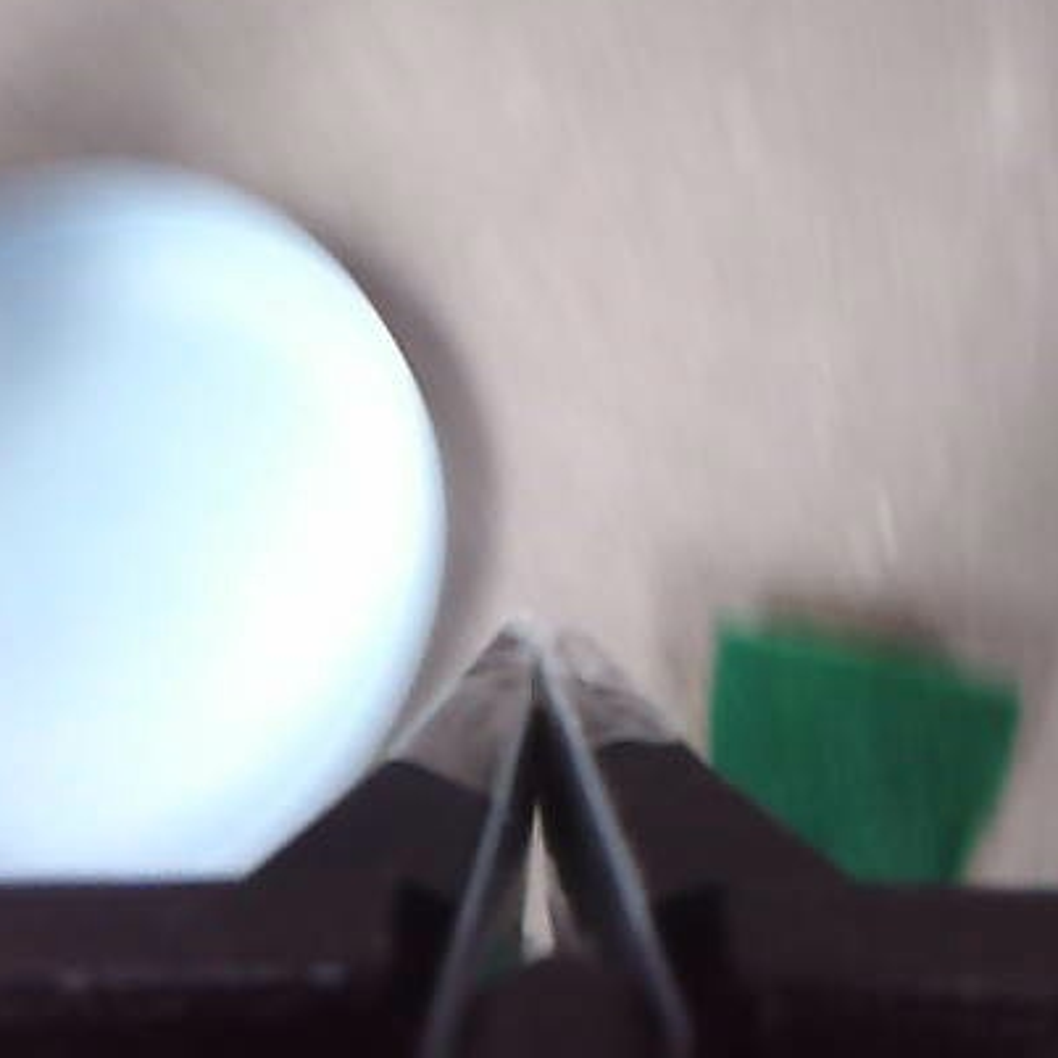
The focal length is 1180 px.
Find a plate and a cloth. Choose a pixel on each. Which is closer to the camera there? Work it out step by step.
Plate: at (69, 530), depth: about 33.4 cm
Cloth: at (861, 743), depth: about 25.7 cm
Compare the depths: 25.7 < 33.4
Answer: cloth
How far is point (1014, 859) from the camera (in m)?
0.278
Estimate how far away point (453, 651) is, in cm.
31.4
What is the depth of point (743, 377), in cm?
32.9
